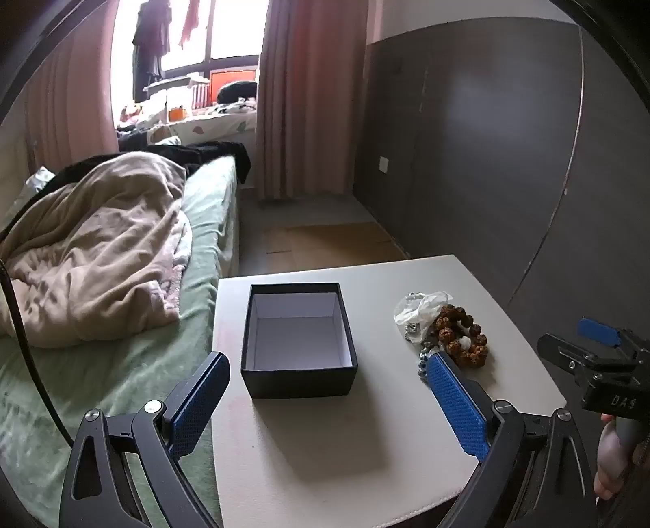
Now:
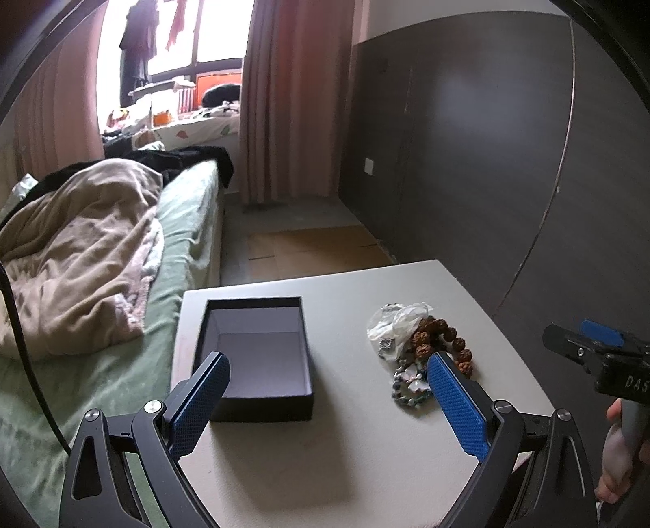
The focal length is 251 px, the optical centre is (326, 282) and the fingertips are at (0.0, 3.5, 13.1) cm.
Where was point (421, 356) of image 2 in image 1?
[444, 338]
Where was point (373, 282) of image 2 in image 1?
[396, 273]
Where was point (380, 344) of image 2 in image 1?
[406, 328]
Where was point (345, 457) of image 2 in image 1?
[380, 428]
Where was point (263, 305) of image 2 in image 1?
[303, 290]
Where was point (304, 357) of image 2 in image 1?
[342, 337]
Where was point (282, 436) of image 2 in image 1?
[322, 409]
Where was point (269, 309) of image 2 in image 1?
[308, 294]
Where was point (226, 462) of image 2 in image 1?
[269, 436]
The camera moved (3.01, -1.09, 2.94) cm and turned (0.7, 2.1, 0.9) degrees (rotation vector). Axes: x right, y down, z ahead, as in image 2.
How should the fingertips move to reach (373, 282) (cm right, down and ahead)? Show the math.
Same point in image 1: (396, 273)
Lens distortion: too large to triangulate
Depth by eye: about 38.1 cm
Right of the camera = (x - centre x) * depth / focal length = (373 - 326) * 38.1 / 251 = 7.1 cm
Down from the camera = (y - centre y) * depth / focal length = (282 - 282) * 38.1 / 251 = 0.0 cm
Offset = (right, down, depth) - fingertips = (7.1, 0.0, 38.1) - (0.0, 3.5, 13.1) = (7.1, -3.5, 25.0) cm
Between the fingers? no
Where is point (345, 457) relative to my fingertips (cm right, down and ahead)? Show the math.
Same point in image 1: (380, 428)
Lens distortion: too large to triangulate
Depth by eye: about 18.6 cm
Right of the camera: about 1.7 cm
Down from the camera: about 15.8 cm
Offset = (right, down, depth) - fingertips = (1.7, 15.8, 18.6) - (0.0, 3.5, 13.1) = (1.7, 12.3, 5.5) cm
Between the fingers? no
